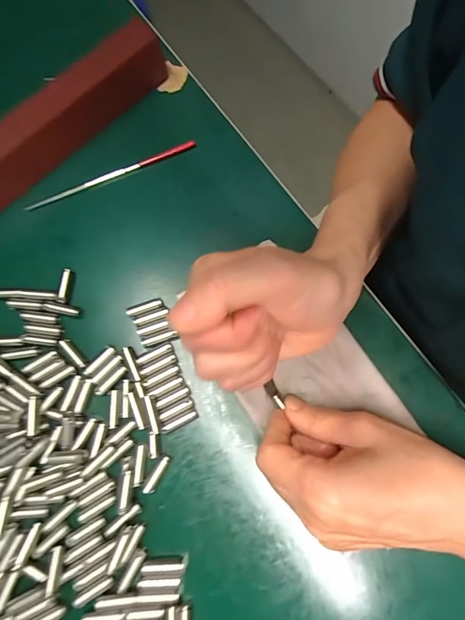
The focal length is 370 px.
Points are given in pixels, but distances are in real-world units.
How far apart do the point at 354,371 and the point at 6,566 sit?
24.9cm

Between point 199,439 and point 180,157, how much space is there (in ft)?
0.698

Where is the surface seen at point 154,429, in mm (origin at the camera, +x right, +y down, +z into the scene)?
(-49, 76, 234)

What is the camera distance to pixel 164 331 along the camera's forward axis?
0.256 metres

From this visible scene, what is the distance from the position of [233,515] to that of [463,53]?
28.0cm

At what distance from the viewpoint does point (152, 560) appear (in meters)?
0.227

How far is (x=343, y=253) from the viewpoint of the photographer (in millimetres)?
194

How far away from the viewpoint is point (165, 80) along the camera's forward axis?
305 millimetres

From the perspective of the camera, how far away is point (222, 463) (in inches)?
9.52

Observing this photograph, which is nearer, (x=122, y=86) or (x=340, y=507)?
(x=340, y=507)

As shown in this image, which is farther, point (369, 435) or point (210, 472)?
point (210, 472)

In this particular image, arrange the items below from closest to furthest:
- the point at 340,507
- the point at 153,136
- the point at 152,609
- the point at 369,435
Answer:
1. the point at 340,507
2. the point at 369,435
3. the point at 152,609
4. the point at 153,136

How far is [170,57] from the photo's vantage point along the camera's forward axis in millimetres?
321

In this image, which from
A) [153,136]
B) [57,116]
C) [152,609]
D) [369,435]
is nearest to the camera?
[369,435]

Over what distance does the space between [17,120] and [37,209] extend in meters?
0.061

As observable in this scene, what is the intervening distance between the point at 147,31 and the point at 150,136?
0.070 m

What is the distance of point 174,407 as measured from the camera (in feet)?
0.802

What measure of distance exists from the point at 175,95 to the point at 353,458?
0.300 metres

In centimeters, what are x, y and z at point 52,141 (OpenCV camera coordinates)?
(-13.1, -12.2, 27.0)

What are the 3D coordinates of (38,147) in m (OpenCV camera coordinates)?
(-0.138, -0.116, 0.266)

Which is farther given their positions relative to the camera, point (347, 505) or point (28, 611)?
point (28, 611)

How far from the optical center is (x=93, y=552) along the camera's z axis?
228 millimetres

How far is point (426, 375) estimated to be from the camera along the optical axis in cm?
24.5
